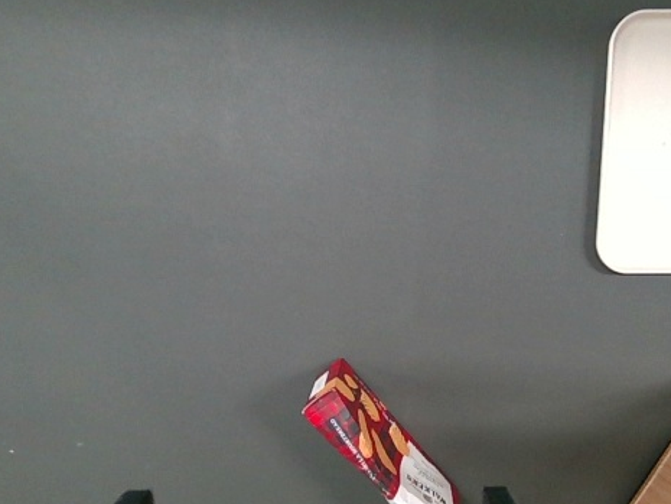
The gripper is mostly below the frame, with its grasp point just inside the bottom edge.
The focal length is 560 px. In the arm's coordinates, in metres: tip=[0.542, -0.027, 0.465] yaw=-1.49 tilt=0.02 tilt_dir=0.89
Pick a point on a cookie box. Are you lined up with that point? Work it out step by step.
Cookie box: pixel (384, 459)
Where the gripper would land: (350, 298)
Error right in the image: about 0.035 m
Error up in the image: about -0.154 m
Image right, in the arm's axes = (cos(yaw), sin(yaw)) = (cos(-1.49), sin(-1.49)) = (0.081, -0.997)
Image up, in the arm's axes = (-sin(yaw), cos(yaw)) = (0.997, 0.081)
Move = error right * image right + error up * image up = 0.035 * (0.081, -0.997) + (-0.154) * (0.997, 0.081) = (-0.151, -0.047) m
New position = tip + move = (0.542, -0.027) + (-0.151, -0.047) = (0.391, -0.074) m
Length of the move = sqrt((-0.151)^2 + (-0.047)^2) = 0.158 m
Lined up (within 0.02 m)? 0.158 >= 0.02, so no
